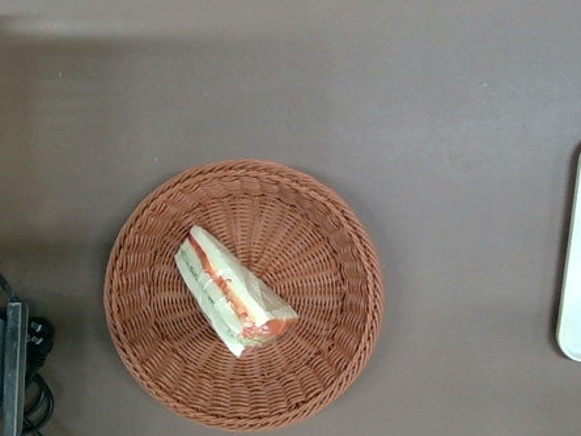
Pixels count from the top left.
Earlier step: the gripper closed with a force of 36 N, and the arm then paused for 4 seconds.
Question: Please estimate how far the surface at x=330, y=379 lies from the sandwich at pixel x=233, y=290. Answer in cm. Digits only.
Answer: 16.3

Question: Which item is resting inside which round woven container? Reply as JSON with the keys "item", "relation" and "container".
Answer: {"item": "sandwich", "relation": "in", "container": "basket"}

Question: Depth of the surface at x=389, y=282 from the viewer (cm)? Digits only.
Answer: 58.6

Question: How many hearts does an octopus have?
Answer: An octopus has three hearts.

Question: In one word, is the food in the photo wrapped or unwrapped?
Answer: Wrapped

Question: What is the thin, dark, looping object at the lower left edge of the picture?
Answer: It is a coiled black cable.

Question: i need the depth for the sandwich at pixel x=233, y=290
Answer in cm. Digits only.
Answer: 47.9

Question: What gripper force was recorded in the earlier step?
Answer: 36 N

